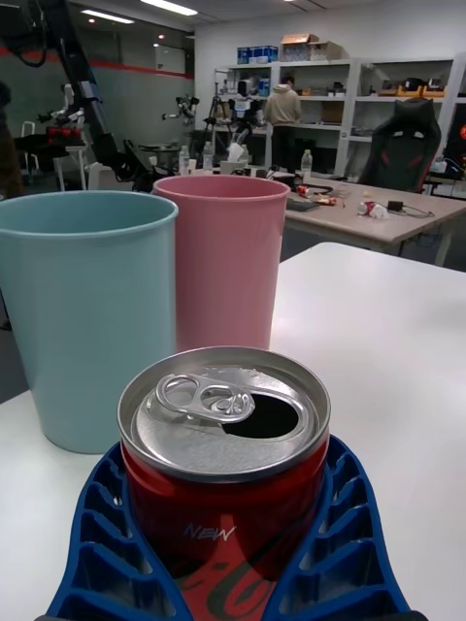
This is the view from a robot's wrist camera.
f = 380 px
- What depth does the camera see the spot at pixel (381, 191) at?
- About 2.308 m from the camera.
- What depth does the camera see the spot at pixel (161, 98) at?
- About 7.091 m from the camera.
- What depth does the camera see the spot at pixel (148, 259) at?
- About 0.305 m from the camera.
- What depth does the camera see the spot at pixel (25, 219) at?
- About 0.363 m from the camera.
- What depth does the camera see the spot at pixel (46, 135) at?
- About 4.030 m from the camera.
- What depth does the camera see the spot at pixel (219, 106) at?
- About 6.739 m from the camera.
